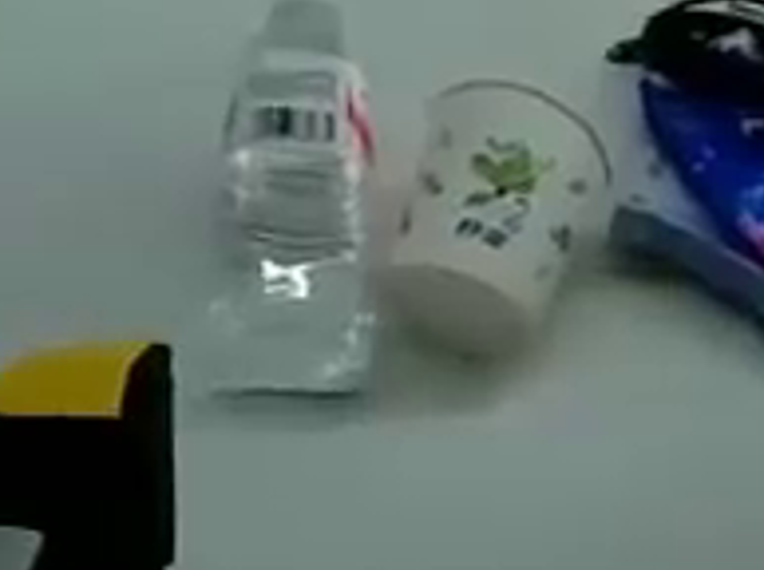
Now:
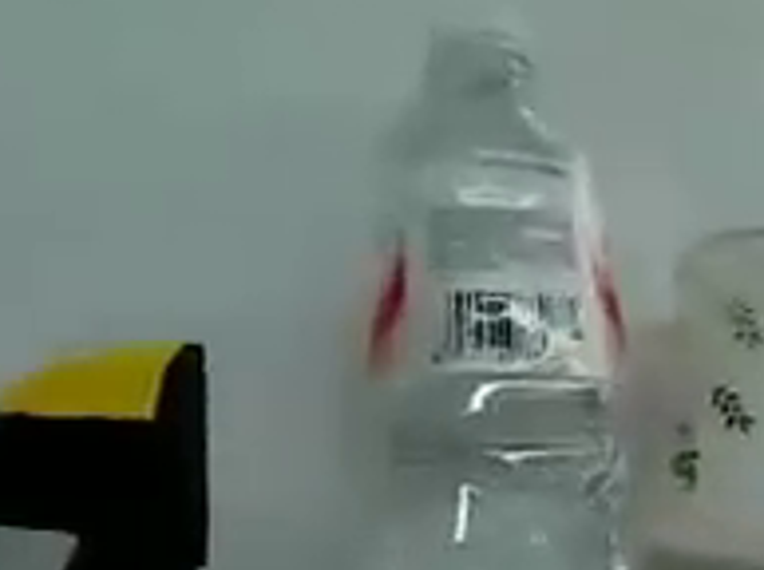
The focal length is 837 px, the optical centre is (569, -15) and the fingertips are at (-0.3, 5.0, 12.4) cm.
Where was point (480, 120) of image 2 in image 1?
[289, 28]
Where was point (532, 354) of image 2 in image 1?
[301, 142]
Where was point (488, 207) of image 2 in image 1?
[285, 70]
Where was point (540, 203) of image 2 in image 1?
[319, 67]
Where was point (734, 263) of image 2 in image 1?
[449, 106]
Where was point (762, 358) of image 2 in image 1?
[451, 153]
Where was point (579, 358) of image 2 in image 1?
[333, 149]
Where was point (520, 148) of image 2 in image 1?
[314, 44]
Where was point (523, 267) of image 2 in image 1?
[301, 97]
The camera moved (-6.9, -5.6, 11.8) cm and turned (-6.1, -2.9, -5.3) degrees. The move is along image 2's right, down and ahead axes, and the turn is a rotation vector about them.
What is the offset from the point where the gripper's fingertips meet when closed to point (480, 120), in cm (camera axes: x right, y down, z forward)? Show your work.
Match in image 1: (289, 28)
Lens distortion: small
Corrected for the turn = (289, 28) rotated by (6.1, 2.9, 5.3) degrees = (336, -85)
Parallax in y = -85 − 120 = -205 px
Pixels from centre = -85 − (-15) = -70 px
Depth = (focal length × move down − pixels from centre × move ahead) ÷ parallax = (837 × (-5.6) − (-70) × 11.8) ÷ (-205) = (-4687.2 − (-826)) ÷ (-205) = -3861.2 ÷ (-205) = 18.8 cm
Right of the camera = (x − centre x) × depth ÷ focal length = (480 − 569) × 18.8 ÷ 837 = -2.0 cm
Down from the camera = (y − centre y) × depth ÷ focal length = (120 − (-15)) × 18.8 ÷ 837 = 3.0 cm
From the fingertips = (right, down, depth) − fingertips = (-2.0, 3.0, 18.8) − (-0.3, 5.0, 12.4) = (-1.7, -2.0, 6.4) cm
Between the fingers? no
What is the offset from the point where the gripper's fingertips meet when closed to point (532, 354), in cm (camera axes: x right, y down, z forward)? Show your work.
Match in image 1: (301, 142)
Lens distortion: large, but it has little effect on this depth
Corrected for the turn = (301, 142) rotated by (6.1, 2.9, 5.3) degrees = (341, 27)
Parallax in y = 27 − 354 = -327 px
Pixels from centre = 27 − (-15) = 42 px
Depth = (focal length × move down − pixels from centre × move ahead) ÷ parallax = (837 × (-5.6) − 42 × 11.8) ÷ (-327) = (-4687.2 − 495.6) ÷ (-327) = -5182.8 ÷ (-327) = 15.8 cm
Right of the camera ≈ -0.8 cm
Down from the camera ≈ 7.5 cm
From the fingertips = (right, down, depth) − fingertips = (-0.8, 7.5, 15.8) − (-0.3, 5.0, 12.4) = (-0.5, 2.5, 3.4) cm
Between the fingers? no
